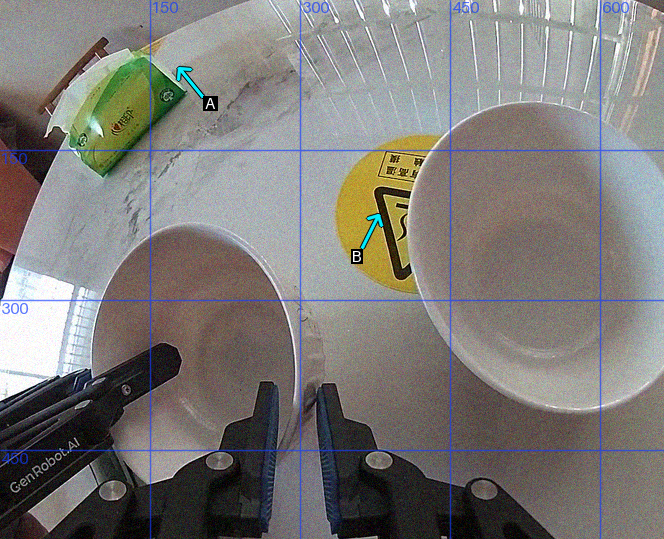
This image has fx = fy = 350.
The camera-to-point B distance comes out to 19.2 centimetres.
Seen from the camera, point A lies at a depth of 35.3 centimetres.
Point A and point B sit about 34.6 centimetres from each other.
